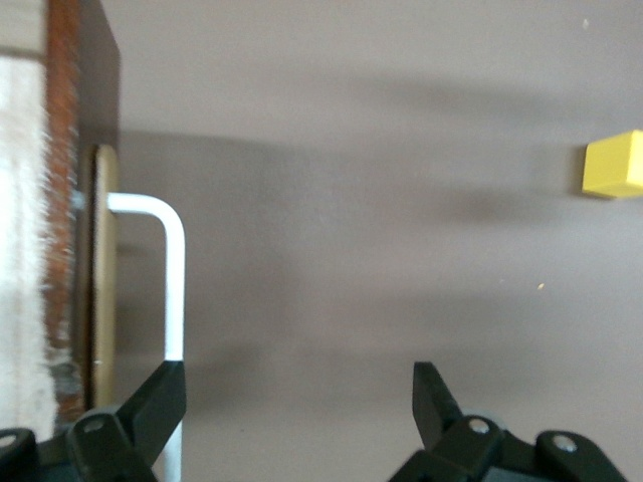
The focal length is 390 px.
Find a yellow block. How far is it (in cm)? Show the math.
Pixel: (613, 175)
Endpoints: (612, 137), (612, 197)
Apparent size = 197 - 137 = 60 px
Actual size ≈ 5.9 cm
Distance from the camera = focal length · actual size / apparent size = 390 · 5.9 / 60 = 38.4 cm
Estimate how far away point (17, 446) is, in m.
0.098
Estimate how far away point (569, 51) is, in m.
0.397
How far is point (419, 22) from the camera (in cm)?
35.9
